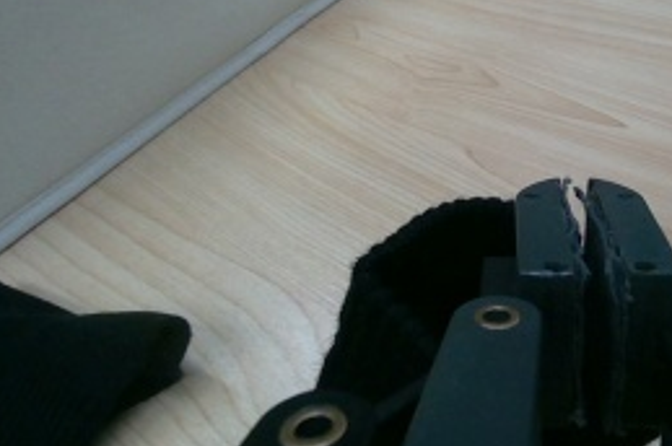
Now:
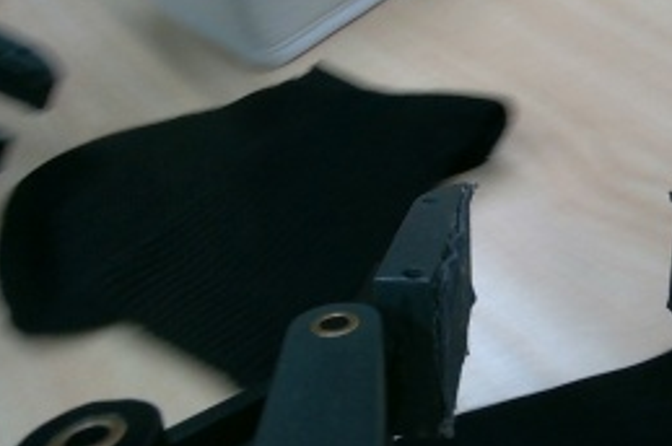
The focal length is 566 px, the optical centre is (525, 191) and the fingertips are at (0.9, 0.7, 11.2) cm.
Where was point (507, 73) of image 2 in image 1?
[227, 252]
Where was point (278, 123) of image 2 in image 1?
out of view
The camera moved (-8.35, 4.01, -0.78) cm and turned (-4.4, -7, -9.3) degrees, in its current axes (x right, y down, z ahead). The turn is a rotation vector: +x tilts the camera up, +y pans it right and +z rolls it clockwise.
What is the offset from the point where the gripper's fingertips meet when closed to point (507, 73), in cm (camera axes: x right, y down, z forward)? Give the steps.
In image 1: (227, 252)
Lens distortion: small
With the camera's turn undone = (227, 252) rotated by (4.4, 7, 9.3) degrees = (309, 166)
Parallax in x = 309 - 507 = -198 px
Pixels from centre = 309 - 525 = -216 px
Depth = (focal length * move right - pixels from centre * move ahead) / parallax = (566 * (-8.35) - (-216) * (-0.78)) / (-198) = (-4726.1 - 168.48) / (-198) = -4894.58 / (-198) = 24.7 cm
Right of the camera = (x - centre x) * depth / focal length = (507 - 525) * 24.7 / 566 = -0.8 cm
Down from the camera = (y - centre y) * depth / focal length = (73 - 191) * 24.7 / 566 = -5.1 cm
Offset = (right, down, depth) - fingertips = (-0.8, -5.1, 24.7) - (0.9, 0.7, 11.2) = (-1.7, -5.8, 13.5) cm
Would closing now pinch that exact spot? no
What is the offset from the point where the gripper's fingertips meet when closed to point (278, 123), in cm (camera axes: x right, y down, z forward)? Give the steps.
In image 1: out of view, so can't triangulate
Depth by eye ≈ 21.9 cm
Right of the camera = (x - centre x) * depth / focal length = (278 - 525) * 21.9 / 566 = -9.6 cm
Down from the camera = (y - centre y) * depth / focal length = (123 - 191) * 21.9 / 566 = -2.6 cm
Offset = (right, down, depth) - fingertips = (-9.6, -2.6, 21.9) - (0.9, 0.7, 11.2) = (-10.5, -3.3, 10.7) cm
Would closing now pinch that exact spot? no
